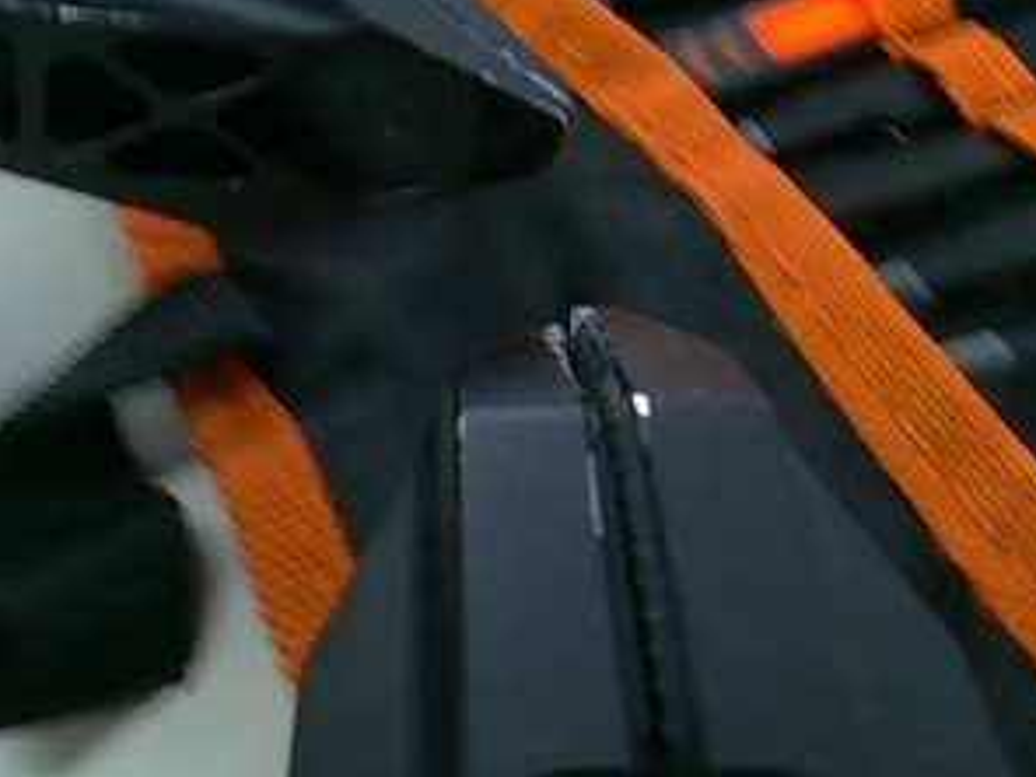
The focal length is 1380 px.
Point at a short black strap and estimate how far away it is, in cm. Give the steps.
Location: (71, 554)
Endpoints: (40, 718), (135, 312)
Apparent span = sqrt((135 - 40)^2 + (718 - 312)^2) = 417 px
Real span ≈ 4.0 cm
Depth = focal length * real span / apparent span = 1380 * 4.0 / 417 = 13.2 cm
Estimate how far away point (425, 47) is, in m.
0.108
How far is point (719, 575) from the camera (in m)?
0.064
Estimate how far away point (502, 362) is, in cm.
8.9
